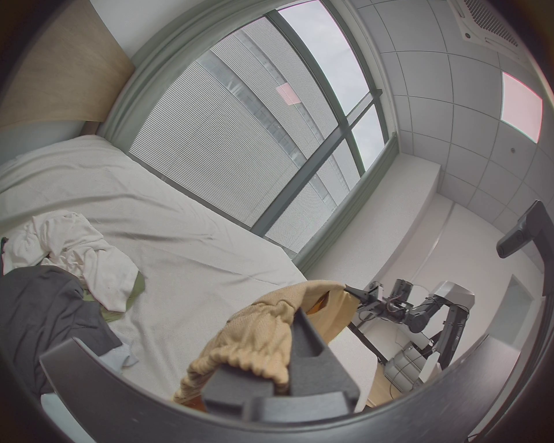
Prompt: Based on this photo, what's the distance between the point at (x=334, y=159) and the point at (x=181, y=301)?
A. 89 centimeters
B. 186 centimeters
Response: B

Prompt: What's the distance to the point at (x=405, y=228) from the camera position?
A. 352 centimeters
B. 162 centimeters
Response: B

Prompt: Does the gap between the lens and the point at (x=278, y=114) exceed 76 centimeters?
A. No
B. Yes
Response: B

